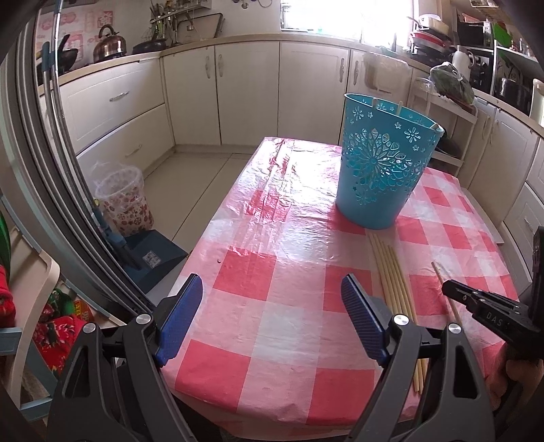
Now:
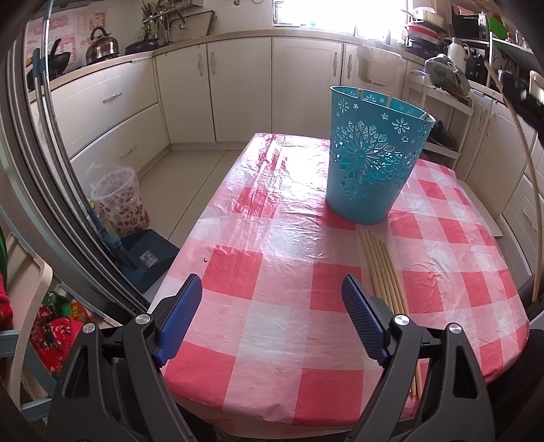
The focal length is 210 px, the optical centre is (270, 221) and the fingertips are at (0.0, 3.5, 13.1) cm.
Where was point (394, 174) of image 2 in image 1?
[403, 181]
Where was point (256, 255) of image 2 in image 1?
[269, 257]
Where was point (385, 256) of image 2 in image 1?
[394, 260]
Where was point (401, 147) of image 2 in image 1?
[411, 155]
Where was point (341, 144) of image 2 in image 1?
[354, 151]
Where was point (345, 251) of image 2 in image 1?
[355, 254]
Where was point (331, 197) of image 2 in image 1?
[341, 202]
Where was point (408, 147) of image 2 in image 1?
[418, 156]
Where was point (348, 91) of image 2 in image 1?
[360, 99]
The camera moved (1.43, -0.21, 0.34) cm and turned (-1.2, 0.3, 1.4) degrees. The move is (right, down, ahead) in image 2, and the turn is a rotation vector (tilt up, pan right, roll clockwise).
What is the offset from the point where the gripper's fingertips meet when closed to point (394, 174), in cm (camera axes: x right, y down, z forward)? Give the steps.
Match in image 1: (403, 181)
Lens distortion: too large to triangulate
Depth ≈ 19.9 cm
Right of the camera ≈ 13.6 cm
Down from the camera ≈ -5.2 cm
From the fingertips = (right, down, depth) - fingertips = (13.6, -5.2, 19.9) - (0.0, 3.5, 13.1) = (13.6, -8.7, 6.8) cm
Is that point where the fingertips would close? no
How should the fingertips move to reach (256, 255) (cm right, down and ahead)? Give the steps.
Match in image 1: (269, 257)
Lens distortion: small
Without the rotation = (269, 257) rotated by (1.2, -0.3, -1.4) degrees = (269, 253)
Disparity in x = 269 - 256 = 13 px
Pixels from centre = 269 - 270 = -1 px
Depth = (focal length * move right - pixels from centre * move ahead) / disparity = (210 * 1.43 - (-1) * 0.34) / 13 = (300.3 - (-0.34)) / 13 = 300.64 / 13 = 23.1 cm
Right of the camera = (x - centre x) * depth / focal length = (256 - 270) * 23.1 / 210 = -1.5 cm
Down from the camera = (y - centre y) * depth / focal length = (255 - 221) * 23.1 / 210 = 3.7 cm
From the fingertips = (right, down, depth) - fingertips = (-1.5, 3.7, 23.1) - (0.0, 3.5, 13.1) = (-1.5, 0.2, 10.0) cm
Is that point where the fingertips would close? no
